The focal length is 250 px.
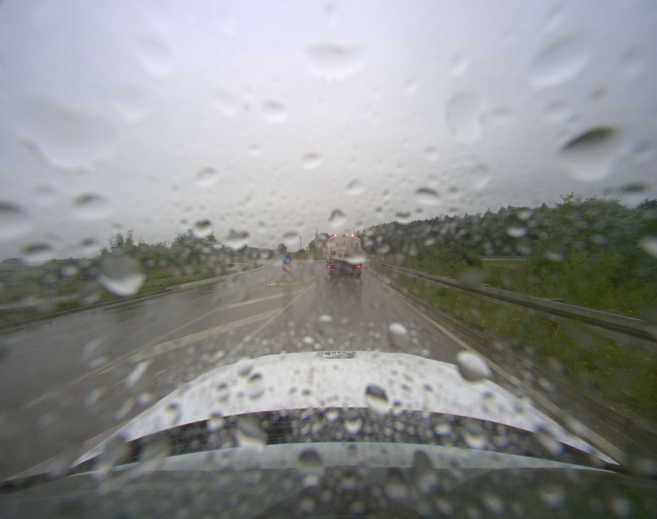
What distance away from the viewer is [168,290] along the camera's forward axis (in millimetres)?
12434

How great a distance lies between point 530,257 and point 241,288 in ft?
43.1

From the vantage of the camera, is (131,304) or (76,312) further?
(131,304)

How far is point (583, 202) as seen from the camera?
8.92 metres

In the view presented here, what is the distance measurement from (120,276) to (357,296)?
50.8 ft

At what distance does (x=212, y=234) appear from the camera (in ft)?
114

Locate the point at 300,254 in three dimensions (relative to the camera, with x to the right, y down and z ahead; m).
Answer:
(-1.86, -0.19, 14.01)

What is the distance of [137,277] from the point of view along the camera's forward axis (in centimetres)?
1731

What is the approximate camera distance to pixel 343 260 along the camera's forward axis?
55.9 ft

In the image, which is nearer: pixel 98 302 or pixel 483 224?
pixel 98 302

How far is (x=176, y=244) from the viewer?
162 feet

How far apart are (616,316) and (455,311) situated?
338 centimetres

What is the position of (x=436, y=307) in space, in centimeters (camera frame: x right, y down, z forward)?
(278, 130, 660)

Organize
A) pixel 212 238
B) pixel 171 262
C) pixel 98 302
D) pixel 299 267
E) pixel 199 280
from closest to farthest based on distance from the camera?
1. pixel 98 302
2. pixel 299 267
3. pixel 199 280
4. pixel 171 262
5. pixel 212 238

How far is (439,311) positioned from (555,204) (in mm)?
7333

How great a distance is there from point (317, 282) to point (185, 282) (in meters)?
8.20

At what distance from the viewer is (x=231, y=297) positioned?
9738 mm

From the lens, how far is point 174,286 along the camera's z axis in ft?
45.0

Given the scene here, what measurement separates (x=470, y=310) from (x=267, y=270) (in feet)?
34.7

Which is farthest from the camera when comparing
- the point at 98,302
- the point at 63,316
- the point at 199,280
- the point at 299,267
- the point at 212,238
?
the point at 212,238

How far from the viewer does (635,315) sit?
5228 millimetres

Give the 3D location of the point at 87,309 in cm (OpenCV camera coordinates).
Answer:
(-816, 168, 817)

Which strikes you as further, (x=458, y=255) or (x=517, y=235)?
(x=517, y=235)
